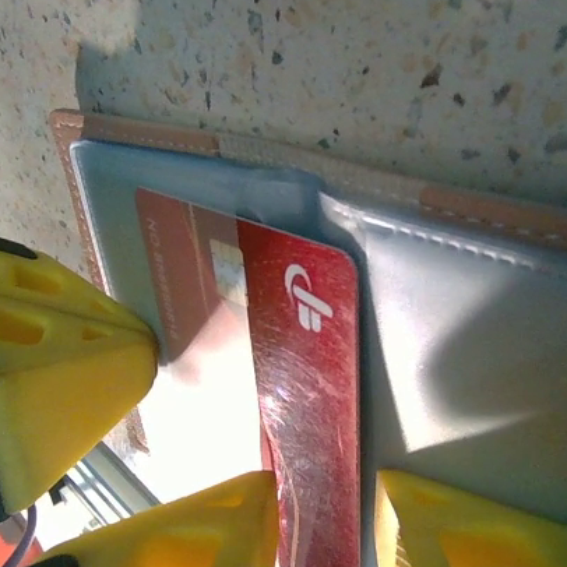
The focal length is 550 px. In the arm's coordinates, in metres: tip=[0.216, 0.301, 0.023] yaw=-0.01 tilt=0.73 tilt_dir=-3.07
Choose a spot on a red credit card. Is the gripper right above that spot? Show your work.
Red credit card: at (316, 373)
Where the gripper would land: (342, 482)
Error right in the image ≈ -0.006 m
Error up in the image ≈ 0.021 m
Image right, in the arm's axes = (cos(yaw), sin(yaw)) = (cos(-0.01), sin(-0.01)) = (1.000, -0.010)
Image up, in the arm's axes = (-sin(yaw), cos(yaw)) = (0.010, 1.000)
Move = error right × image right + error up × image up = -0.006 × (1.000, -0.010) + 0.021 × (0.010, 1.000) = (-0.006, 0.021) m
Target = tip + move = (0.216, 0.301) + (-0.006, 0.021) = (0.210, 0.322) m
Distance to move = √((-0.006)² + 0.021²) = 0.022 m
Lined up (within 0.02 m)? 0.022 ≥ 0.02, so no
